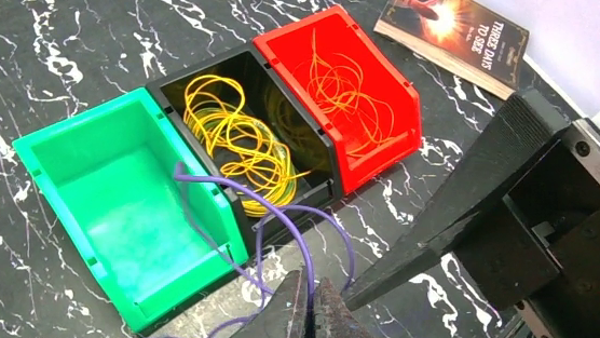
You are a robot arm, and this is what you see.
Question: If you kept only the pixel columns with index below width / 2, would the book still be visible?
Answer: no

Question: To tow the book further from the centre of the photo, which side of it should the rope be tied to, left or right?
Answer: right

